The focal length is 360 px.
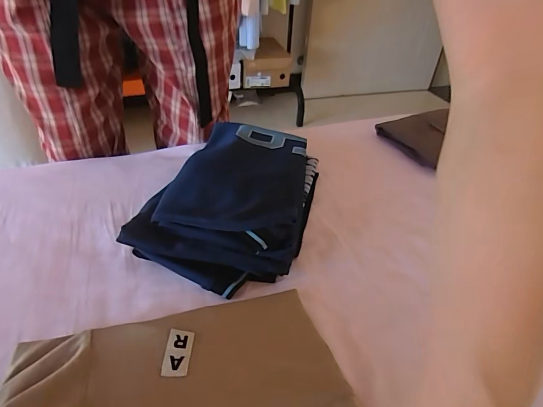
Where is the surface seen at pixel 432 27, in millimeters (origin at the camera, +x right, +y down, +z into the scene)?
(804, -880, 1789)

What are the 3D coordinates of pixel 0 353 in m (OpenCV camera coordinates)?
(-0.227, 0.126, 0.300)

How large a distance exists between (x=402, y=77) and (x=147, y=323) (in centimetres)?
194.1

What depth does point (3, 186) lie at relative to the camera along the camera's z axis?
477 mm

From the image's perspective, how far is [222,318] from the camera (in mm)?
315

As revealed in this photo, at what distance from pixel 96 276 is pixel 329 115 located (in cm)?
163.2

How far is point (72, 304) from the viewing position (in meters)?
0.34

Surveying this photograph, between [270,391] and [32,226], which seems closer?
[270,391]

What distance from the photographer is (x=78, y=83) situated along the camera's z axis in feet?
1.61

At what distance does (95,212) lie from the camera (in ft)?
1.46

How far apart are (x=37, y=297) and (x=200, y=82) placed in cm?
33.8

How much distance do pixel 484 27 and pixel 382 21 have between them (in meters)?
1.81

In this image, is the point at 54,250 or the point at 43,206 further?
the point at 43,206

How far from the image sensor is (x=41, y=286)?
1.163 feet

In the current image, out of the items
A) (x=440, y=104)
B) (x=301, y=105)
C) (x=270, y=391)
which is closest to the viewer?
(x=270, y=391)

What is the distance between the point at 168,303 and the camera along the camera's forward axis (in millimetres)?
352

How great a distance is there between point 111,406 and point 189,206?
185 millimetres

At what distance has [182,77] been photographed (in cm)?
52.8

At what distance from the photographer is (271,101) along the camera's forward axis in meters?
1.85

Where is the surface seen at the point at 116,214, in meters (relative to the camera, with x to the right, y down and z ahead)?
(-0.193, 0.013, 0.445)

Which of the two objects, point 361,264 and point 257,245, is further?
point 361,264

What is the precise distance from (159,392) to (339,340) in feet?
0.53

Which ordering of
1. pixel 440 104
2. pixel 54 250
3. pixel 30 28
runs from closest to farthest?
1. pixel 54 250
2. pixel 30 28
3. pixel 440 104
